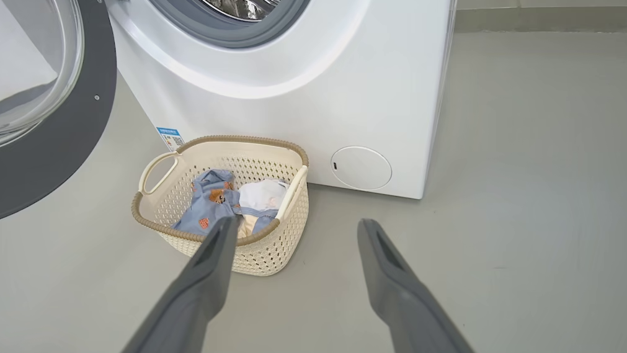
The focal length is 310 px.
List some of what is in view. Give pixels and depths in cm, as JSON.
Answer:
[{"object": "basket", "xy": [262, 257], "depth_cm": 45.1}]

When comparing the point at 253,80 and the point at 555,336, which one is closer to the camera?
the point at 555,336

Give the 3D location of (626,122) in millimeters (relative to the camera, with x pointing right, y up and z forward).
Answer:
(601, 104, 623)

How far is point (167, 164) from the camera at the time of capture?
0.798 metres

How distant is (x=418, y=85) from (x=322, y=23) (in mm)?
144

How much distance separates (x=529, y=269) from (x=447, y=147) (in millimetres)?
274

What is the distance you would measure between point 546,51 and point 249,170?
0.832 metres

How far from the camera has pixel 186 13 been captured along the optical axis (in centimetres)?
46.8

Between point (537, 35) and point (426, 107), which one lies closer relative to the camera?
point (426, 107)

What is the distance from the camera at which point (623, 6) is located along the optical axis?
814mm

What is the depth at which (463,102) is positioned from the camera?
2.451ft

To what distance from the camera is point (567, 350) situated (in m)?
0.384

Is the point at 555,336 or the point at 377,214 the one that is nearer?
the point at 555,336

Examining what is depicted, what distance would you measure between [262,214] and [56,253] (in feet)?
1.644

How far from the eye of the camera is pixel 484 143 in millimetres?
646

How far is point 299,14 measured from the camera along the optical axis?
15.89 inches

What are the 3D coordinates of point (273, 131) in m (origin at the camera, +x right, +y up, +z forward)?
(-0.071, 0.081, 0.551)

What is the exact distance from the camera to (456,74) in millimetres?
835
